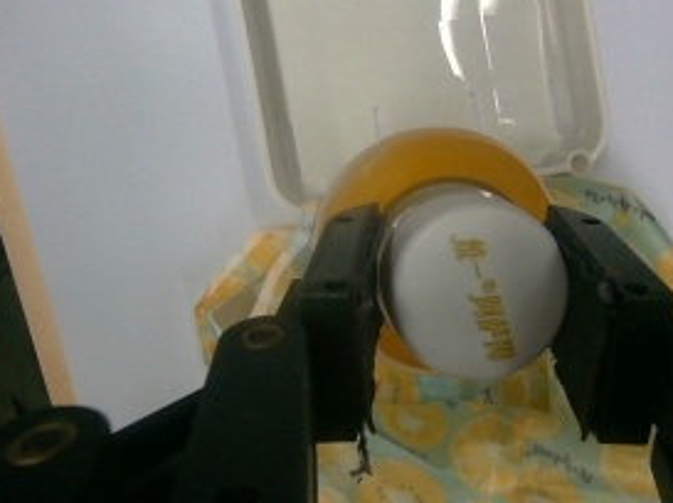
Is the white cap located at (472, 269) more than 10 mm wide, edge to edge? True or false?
true

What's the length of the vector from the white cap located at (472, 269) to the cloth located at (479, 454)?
around 0.231 m

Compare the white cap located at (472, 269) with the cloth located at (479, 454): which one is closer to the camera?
the white cap

